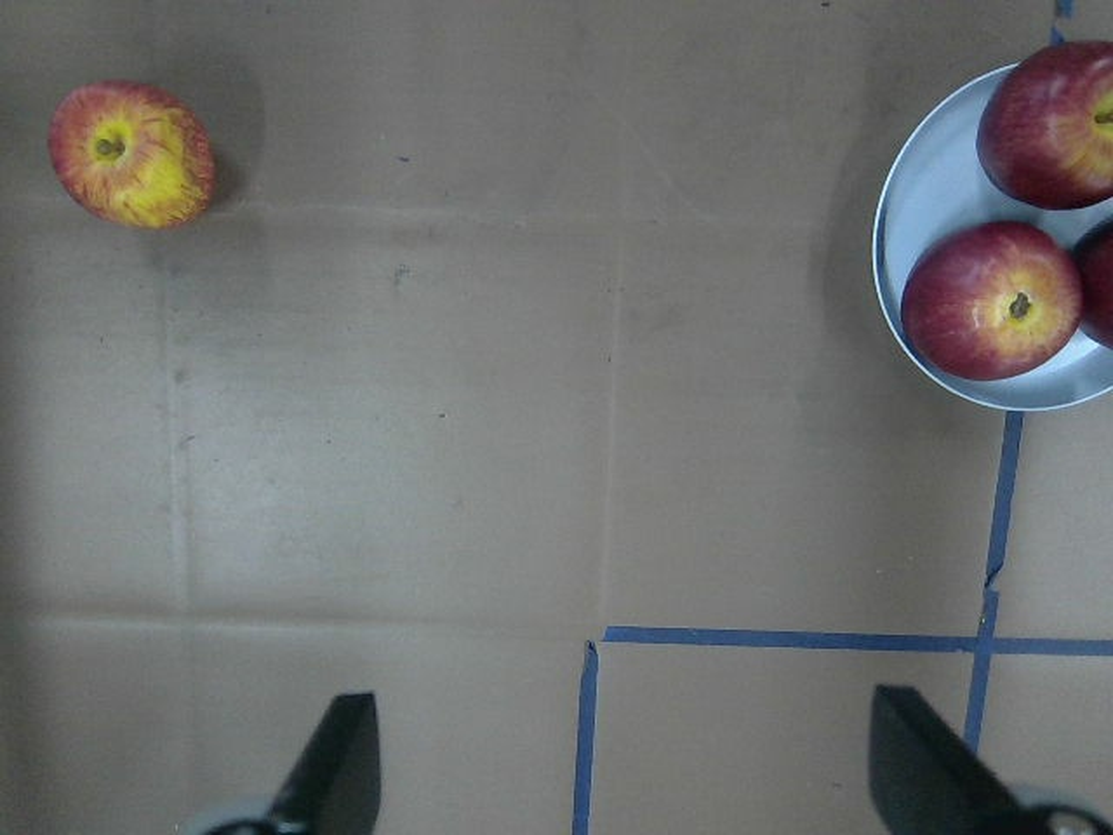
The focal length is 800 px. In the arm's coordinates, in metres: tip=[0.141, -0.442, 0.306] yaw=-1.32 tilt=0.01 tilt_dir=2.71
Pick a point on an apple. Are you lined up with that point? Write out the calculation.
Apple: at (129, 146)
Where the gripper would land: (586, 464)
Offset right in the picture: about -0.214 m
Offset up in the picture: about 0.167 m
Picture right, in the arm's axes = (cos(yaw), sin(yaw)) = (cos(-1.32), sin(-1.32)) = (0.248, -0.969)
Picture up, in the arm's axes = (-sin(yaw), cos(yaw)) = (0.969, 0.248)
Move = offset right * picture right + offset up * picture up = -0.214 * (0.248, -0.969) + 0.167 * (0.969, 0.248) = (0.109, 0.249) m
Target = tip + move = (0.141, -0.442) + (0.109, 0.249) = (0.250, -0.193) m
Distance to move = sqrt(0.109^2 + 0.249^2) = 0.272 m
Lined up (within 0.02 m)? 0.272 >= 0.02, so no
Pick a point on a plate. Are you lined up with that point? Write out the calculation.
Plate: at (936, 192)
Where the gripper would land: (586, 464)
Offset right in the picture: about 0.194 m
Offset up in the picture: about 0.149 m
Picture right, in the arm's axes = (cos(yaw), sin(yaw)) = (cos(-1.32), sin(-1.32)) = (0.248, -0.969)
Picture up, in the arm's axes = (-sin(yaw), cos(yaw)) = (0.969, 0.248)
Move = offset right * picture right + offset up * picture up = 0.194 * (0.248, -0.969) + 0.149 * (0.969, 0.248) = (0.192, -0.151) m
Target = tip + move = (0.141, -0.442) + (0.192, -0.151) = (0.333, -0.593) m
Distance to move = sqrt(0.192^2 + (-0.151)^2) = 0.244 m
Lined up (within 0.02 m)? 0.244 >= 0.02, so no
